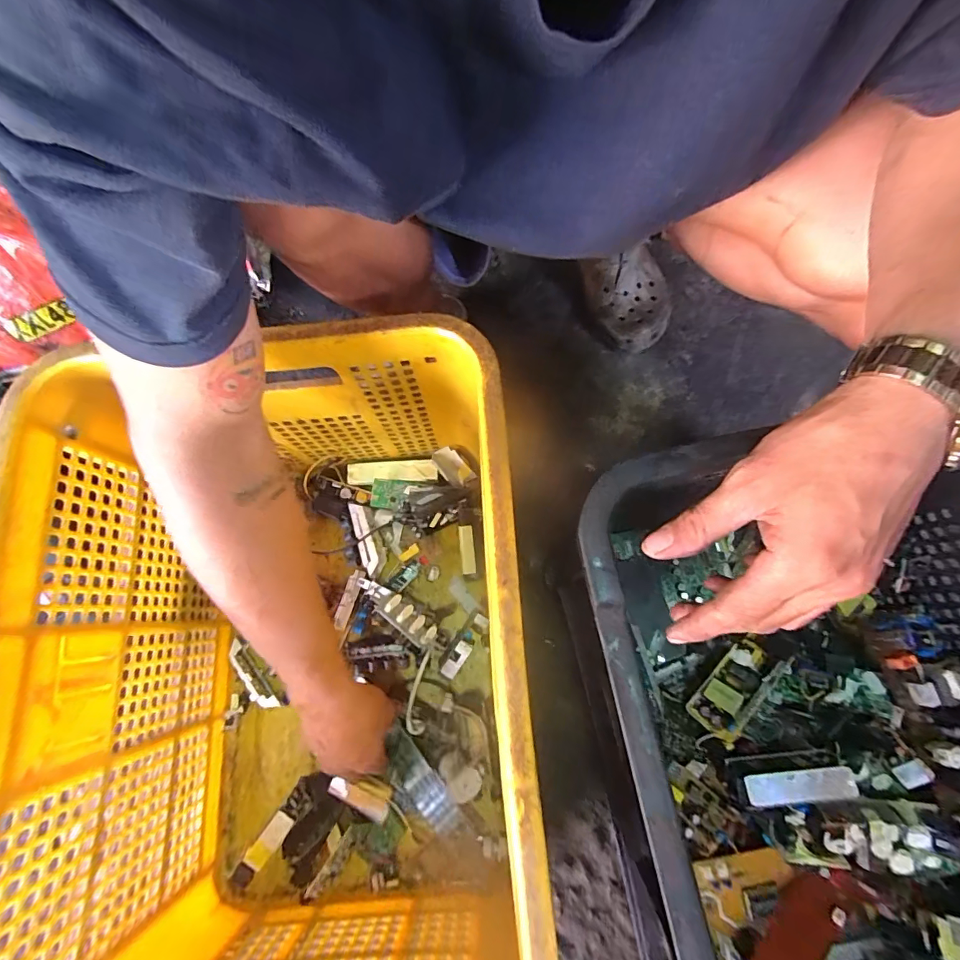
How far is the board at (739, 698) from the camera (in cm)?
41.0
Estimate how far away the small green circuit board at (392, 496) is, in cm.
57.8
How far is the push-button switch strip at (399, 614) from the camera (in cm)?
52.9
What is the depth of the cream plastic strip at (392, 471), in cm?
58.5
